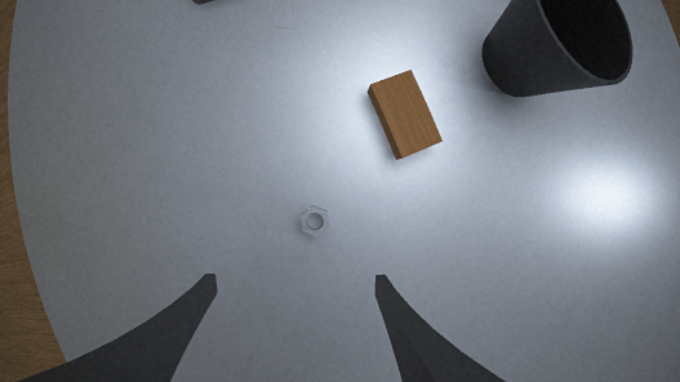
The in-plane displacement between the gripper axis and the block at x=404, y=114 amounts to 0.070 metres to the right and 0.080 metres up.
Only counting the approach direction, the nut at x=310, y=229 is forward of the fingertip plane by 0.093 metres.
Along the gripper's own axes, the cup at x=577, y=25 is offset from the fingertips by 0.210 metres to the right, 0.158 metres up and 0.055 metres forward.
